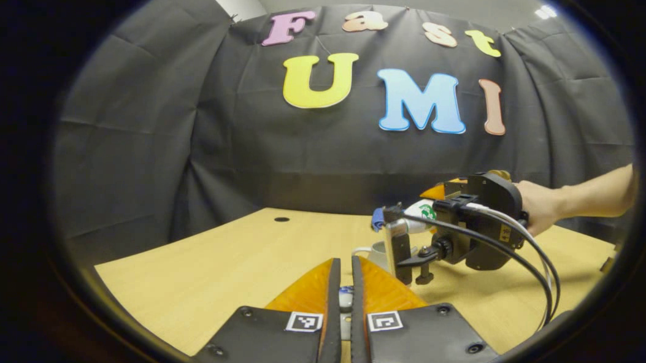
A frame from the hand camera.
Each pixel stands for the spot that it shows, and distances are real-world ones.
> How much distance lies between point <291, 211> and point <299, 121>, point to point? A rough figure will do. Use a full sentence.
Point <291, 211> and point <299, 121> sit about 0.44 m from each other.
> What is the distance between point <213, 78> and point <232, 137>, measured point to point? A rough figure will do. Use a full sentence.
The Euclidean distance from point <213, 78> to point <232, 137> measures 0.46 m.
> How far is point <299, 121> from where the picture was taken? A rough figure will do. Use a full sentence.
As far as I can tell, point <299, 121> is 0.77 m from the camera.
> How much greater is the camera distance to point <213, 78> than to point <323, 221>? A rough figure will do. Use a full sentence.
Along the depth axis, point <213, 78> lies beyond point <323, 221> by 0.11 m.
